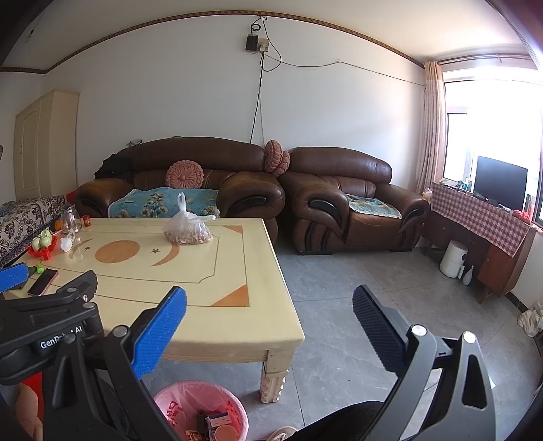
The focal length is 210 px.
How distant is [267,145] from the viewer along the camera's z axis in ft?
6.698

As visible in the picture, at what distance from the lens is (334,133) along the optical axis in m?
2.204

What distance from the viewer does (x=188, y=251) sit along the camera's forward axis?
0.738 m

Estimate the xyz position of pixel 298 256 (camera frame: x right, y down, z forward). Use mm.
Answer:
(248, 228, 1710)

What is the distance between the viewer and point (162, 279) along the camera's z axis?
569 millimetres

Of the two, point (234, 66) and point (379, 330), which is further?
point (234, 66)

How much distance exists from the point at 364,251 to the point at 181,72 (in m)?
2.780

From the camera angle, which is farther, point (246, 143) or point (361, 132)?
point (361, 132)

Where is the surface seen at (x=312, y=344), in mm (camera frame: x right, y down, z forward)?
(210, 564, 890)

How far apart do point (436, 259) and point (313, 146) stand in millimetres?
1920

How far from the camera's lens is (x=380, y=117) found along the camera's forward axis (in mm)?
2182

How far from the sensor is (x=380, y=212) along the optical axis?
1.639 meters

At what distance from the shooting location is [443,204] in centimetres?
153.4

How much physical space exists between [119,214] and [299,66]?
240.6cm

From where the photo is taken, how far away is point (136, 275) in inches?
22.08

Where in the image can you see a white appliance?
[453,260]

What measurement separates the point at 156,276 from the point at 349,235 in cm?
147.9

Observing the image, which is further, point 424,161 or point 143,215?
point 424,161
